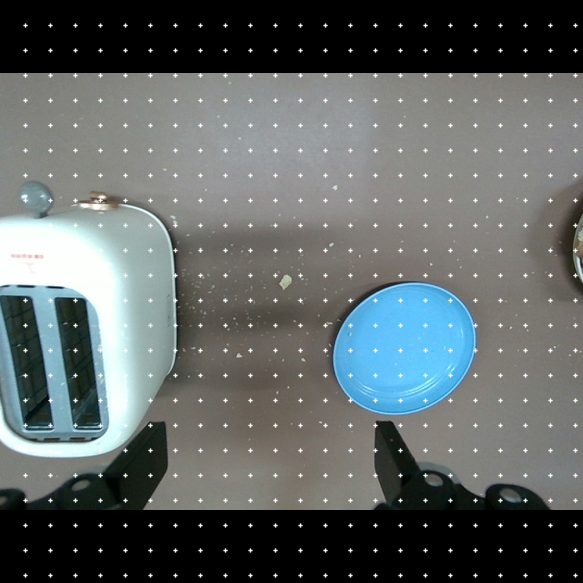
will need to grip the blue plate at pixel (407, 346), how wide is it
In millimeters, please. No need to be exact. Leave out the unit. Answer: 201
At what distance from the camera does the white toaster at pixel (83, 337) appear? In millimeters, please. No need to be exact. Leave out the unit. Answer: 327
